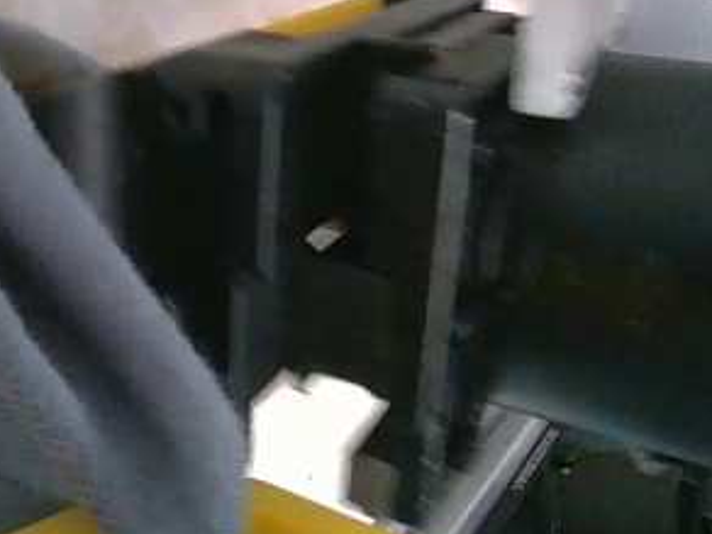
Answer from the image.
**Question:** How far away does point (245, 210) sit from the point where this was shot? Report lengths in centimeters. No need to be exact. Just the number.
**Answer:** 11

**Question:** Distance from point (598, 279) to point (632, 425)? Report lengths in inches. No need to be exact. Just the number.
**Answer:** 1

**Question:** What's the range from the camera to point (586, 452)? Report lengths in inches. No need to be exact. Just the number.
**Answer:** 17

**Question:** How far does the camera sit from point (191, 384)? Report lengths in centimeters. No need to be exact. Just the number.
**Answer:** 8

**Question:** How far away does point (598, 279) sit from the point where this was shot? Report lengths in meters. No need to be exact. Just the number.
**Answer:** 0.13

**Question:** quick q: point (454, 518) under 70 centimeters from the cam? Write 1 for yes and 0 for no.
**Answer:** 1

